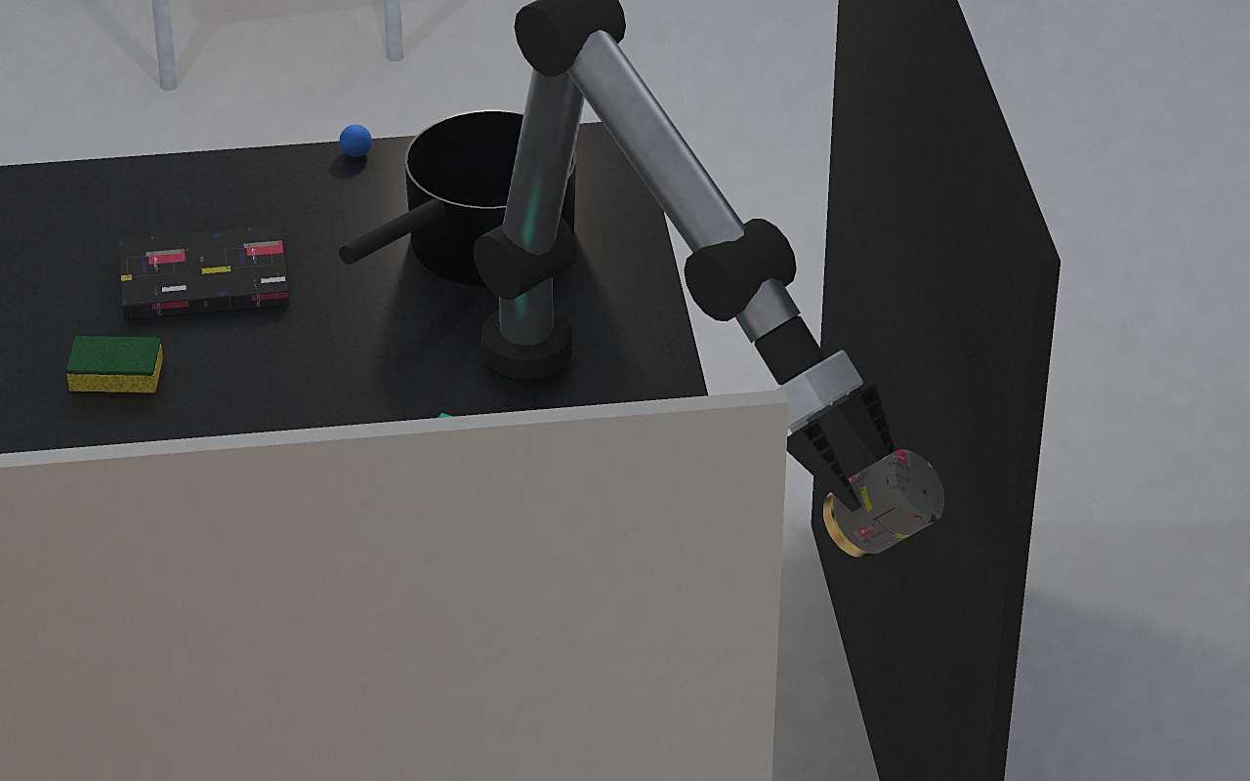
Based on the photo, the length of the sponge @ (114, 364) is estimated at 0.10 m.
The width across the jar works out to 0.08 m.
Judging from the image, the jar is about 0.12 m long.
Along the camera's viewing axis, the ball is 3.97 m out.
